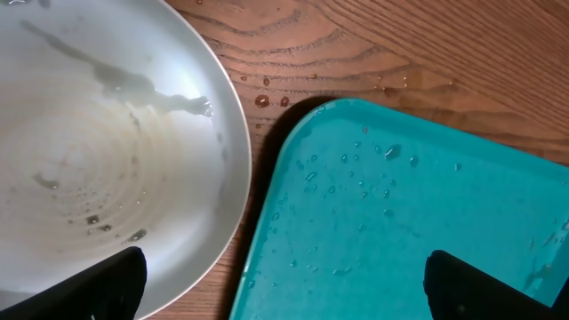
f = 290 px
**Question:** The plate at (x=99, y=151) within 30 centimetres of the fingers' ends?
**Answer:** Yes.

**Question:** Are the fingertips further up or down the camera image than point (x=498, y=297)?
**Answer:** Up.

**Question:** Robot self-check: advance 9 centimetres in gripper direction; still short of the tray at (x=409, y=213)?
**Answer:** Yes.

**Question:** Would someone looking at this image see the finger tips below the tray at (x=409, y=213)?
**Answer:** Yes.

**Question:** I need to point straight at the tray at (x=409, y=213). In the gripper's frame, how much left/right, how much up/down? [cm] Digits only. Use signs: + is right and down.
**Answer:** (10.7, 7.8)

